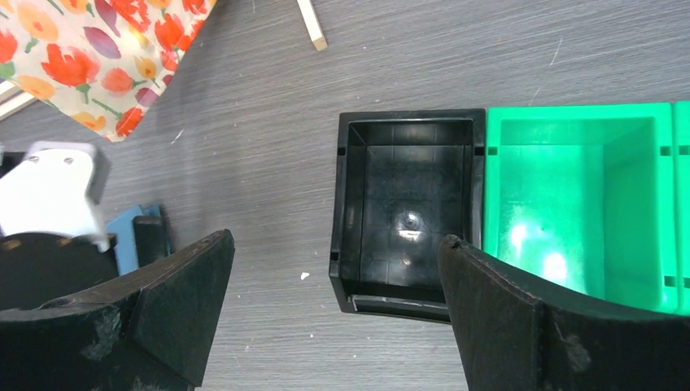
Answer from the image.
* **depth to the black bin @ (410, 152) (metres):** 0.362
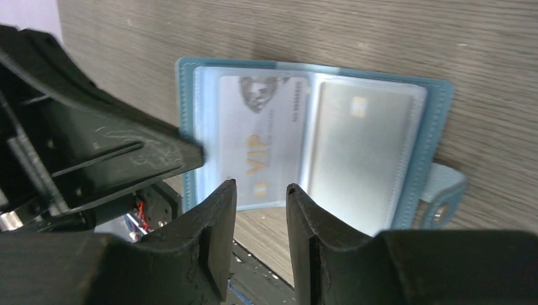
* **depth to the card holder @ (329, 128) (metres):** 0.170
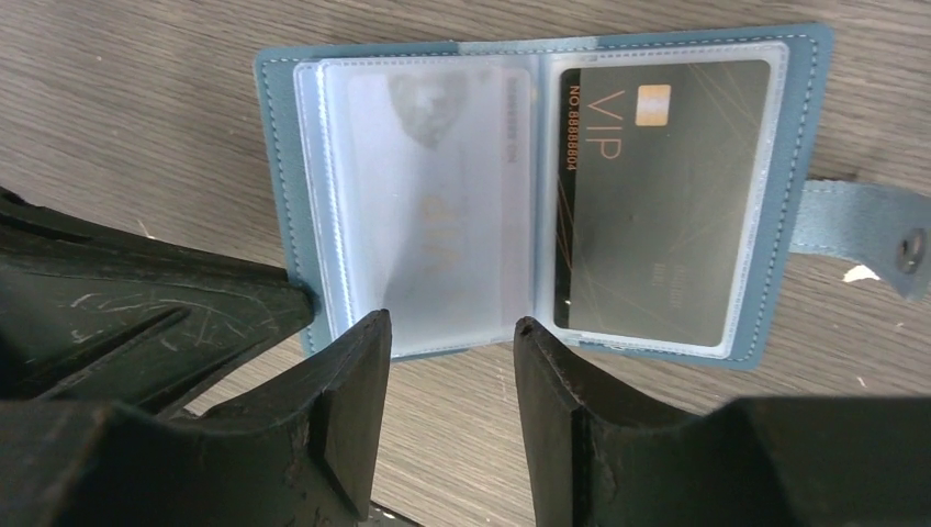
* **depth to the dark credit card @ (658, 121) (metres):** 0.133
